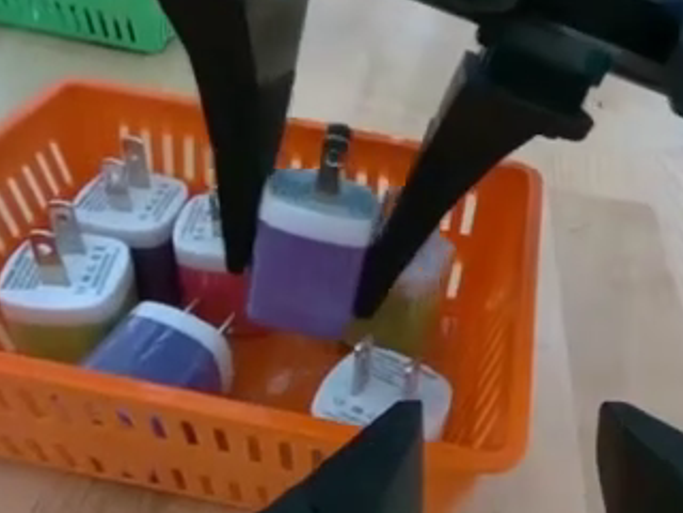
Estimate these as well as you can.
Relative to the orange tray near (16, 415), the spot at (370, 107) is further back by 18.6 centimeters.
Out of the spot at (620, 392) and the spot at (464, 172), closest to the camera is the spot at (464, 172).
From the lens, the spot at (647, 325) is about 23.5 centimeters away.
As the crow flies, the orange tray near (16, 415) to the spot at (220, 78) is 8.6 centimeters.
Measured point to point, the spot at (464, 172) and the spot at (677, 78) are 4.7 centimeters apart.
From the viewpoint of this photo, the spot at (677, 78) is 12.7 centimeters away.
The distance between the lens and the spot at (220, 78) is 15.6 centimeters.
